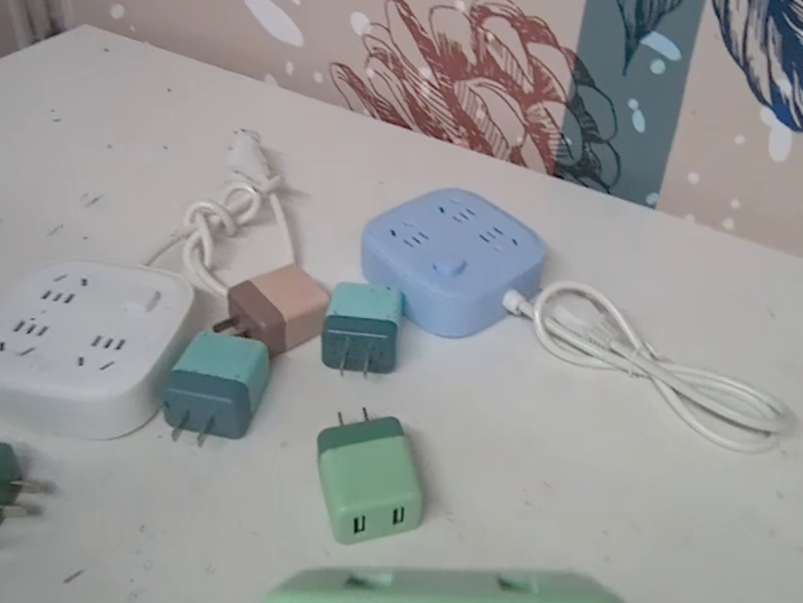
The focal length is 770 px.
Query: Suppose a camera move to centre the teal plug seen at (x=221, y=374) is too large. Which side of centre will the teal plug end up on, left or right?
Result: right
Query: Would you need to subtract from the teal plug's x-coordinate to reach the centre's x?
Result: no
